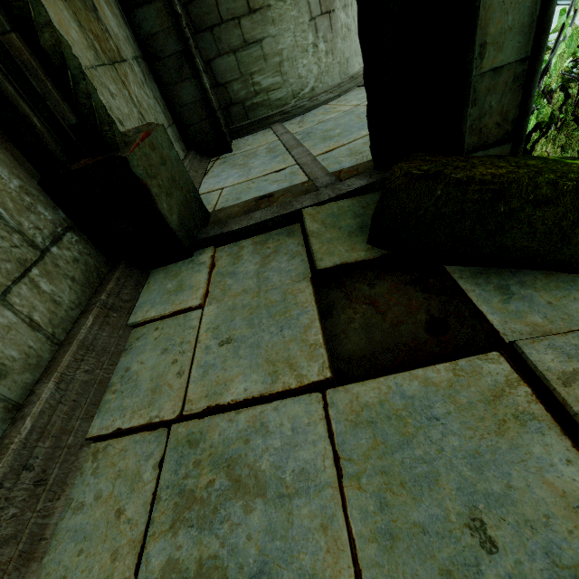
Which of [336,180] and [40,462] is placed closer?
[40,462]

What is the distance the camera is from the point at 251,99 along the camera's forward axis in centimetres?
563

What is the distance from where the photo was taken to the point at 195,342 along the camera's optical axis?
1832 mm

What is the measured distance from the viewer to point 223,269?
2391 mm

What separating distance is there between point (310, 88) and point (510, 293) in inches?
235

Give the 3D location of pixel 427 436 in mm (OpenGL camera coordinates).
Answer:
(524, -558, -1100)

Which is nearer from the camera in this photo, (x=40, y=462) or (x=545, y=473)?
(x=545, y=473)

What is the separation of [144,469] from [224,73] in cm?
631

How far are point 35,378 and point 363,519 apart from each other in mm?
1895

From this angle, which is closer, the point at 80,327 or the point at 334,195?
the point at 80,327

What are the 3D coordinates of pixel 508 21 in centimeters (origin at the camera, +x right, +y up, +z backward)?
(130, 159, -171)

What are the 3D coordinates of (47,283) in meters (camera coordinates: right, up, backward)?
(-1.61, 0.04, -1.93)

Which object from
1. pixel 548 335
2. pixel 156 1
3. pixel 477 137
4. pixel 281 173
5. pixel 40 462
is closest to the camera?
pixel 548 335

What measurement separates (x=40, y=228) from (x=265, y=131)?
4655 millimetres

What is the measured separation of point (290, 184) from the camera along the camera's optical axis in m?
3.42

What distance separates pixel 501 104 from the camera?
200cm

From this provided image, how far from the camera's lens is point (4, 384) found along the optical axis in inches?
60.5

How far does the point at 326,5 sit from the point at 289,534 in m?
7.44

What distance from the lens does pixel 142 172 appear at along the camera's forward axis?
7.04 ft

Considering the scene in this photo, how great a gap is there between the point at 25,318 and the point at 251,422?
1520 millimetres

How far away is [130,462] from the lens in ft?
4.57

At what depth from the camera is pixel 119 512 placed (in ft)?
4.08

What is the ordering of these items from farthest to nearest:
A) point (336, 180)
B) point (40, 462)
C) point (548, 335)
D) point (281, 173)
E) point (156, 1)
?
point (156, 1) → point (281, 173) → point (336, 180) → point (40, 462) → point (548, 335)
